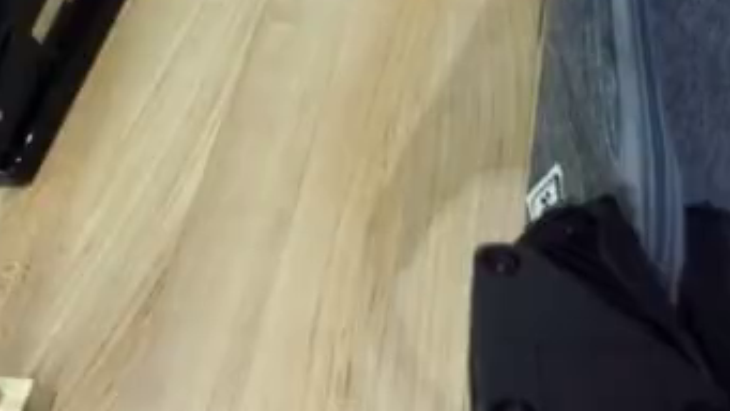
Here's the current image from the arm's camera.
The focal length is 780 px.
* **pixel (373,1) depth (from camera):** 0.370 metres
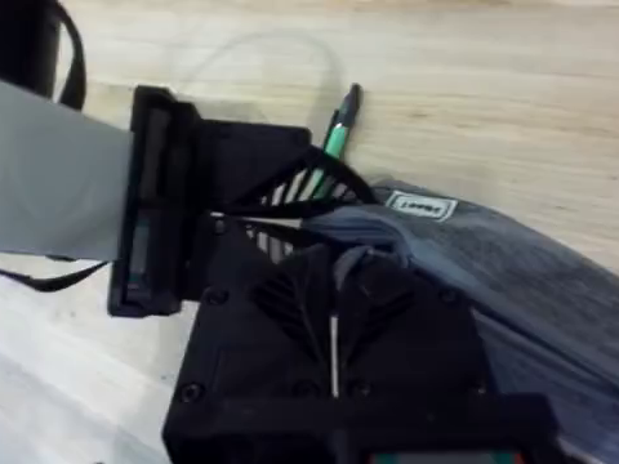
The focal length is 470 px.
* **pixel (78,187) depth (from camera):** 0.181 metres
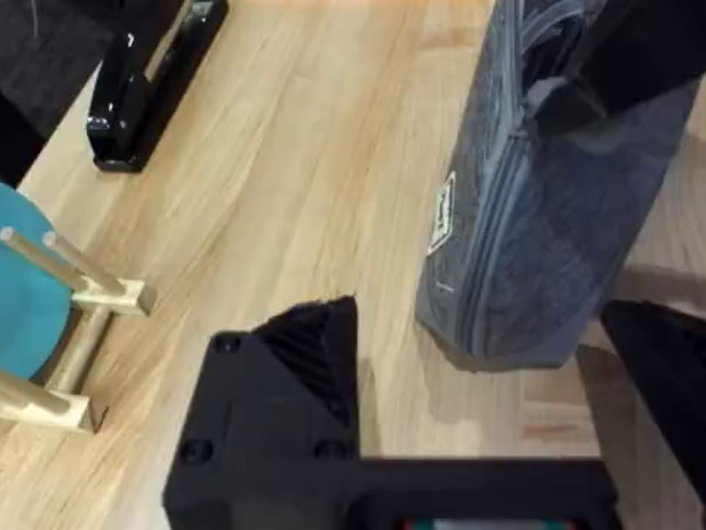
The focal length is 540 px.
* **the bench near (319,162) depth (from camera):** 0.344 metres
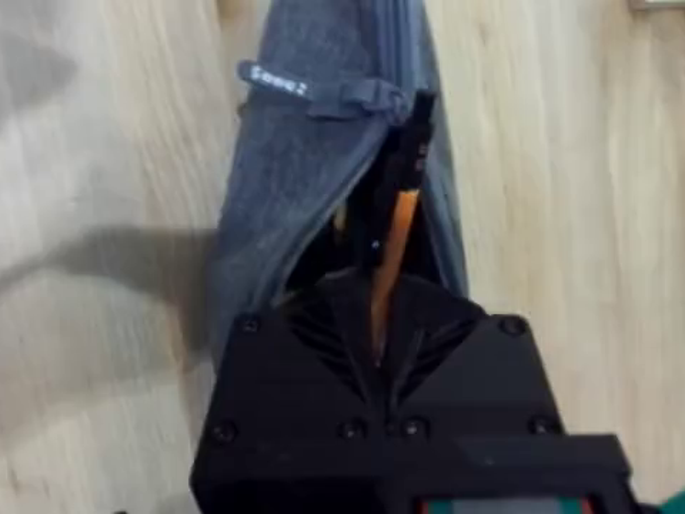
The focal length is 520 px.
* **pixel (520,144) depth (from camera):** 0.304 metres
